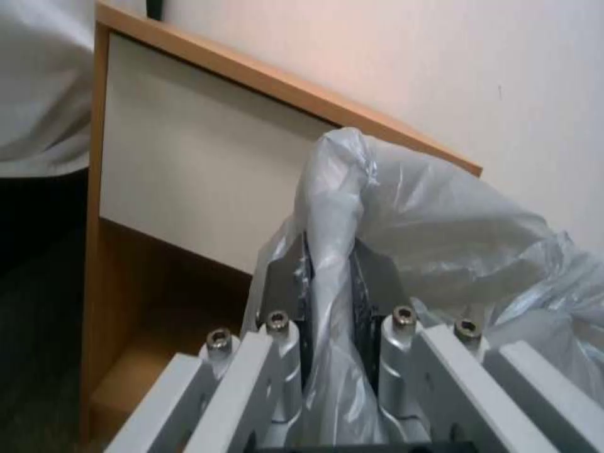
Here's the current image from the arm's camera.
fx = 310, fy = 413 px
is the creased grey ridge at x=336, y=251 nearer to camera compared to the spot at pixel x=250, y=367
No
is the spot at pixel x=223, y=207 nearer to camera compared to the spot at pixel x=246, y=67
No
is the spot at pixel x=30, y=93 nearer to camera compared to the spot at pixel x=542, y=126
Yes
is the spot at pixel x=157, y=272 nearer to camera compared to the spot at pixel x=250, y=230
No
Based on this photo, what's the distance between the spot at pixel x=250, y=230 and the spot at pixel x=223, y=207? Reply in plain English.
Roughly 0.04m.
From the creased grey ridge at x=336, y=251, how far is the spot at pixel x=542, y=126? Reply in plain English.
Straight line: 0.72m.
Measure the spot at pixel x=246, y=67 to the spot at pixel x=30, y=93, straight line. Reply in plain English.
Approximately 0.22m.
